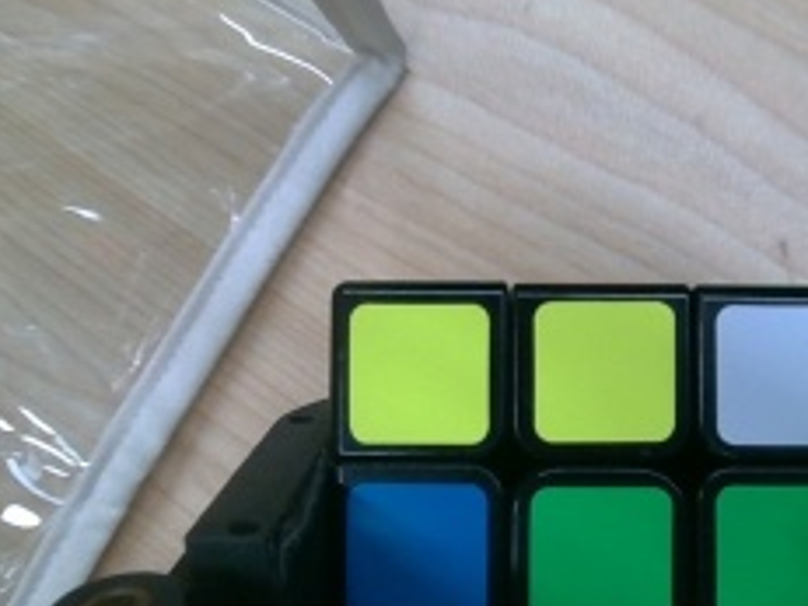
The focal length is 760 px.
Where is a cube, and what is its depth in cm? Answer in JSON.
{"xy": [599, 548], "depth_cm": 8.0}
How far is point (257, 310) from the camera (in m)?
0.162
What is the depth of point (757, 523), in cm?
8.0
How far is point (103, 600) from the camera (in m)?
0.065
